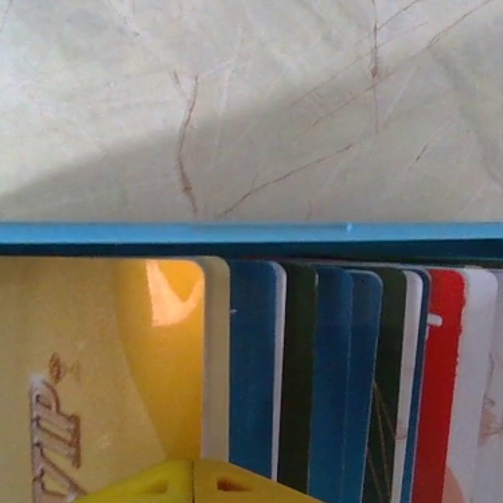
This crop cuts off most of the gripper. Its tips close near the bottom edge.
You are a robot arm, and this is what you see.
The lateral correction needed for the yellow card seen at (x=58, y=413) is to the left.
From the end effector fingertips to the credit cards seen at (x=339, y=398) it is 3.3 centimeters.
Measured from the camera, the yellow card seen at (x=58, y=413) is 9.7 centimeters away.
